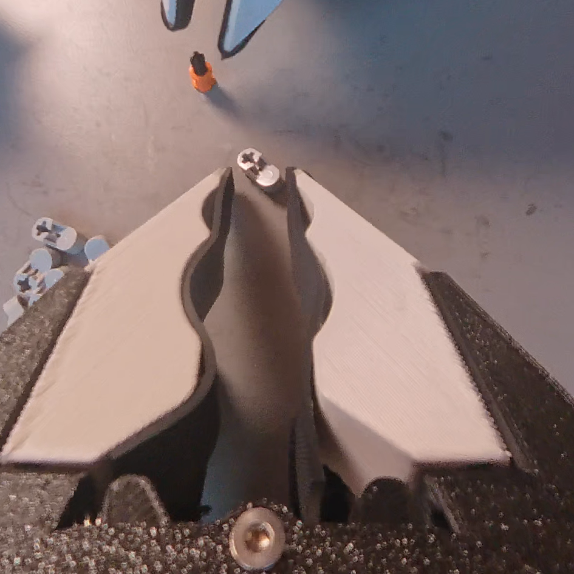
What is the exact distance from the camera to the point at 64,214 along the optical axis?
152 millimetres

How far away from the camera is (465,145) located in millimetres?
157

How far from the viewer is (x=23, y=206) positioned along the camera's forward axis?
0.500 ft

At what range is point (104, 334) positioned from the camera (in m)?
0.08

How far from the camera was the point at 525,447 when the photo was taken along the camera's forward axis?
70mm

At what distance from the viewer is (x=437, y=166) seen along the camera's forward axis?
0.512 ft

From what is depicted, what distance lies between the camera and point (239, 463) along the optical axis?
5.73 inches

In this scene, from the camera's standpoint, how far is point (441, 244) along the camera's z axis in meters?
0.15

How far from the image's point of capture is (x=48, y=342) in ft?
0.26
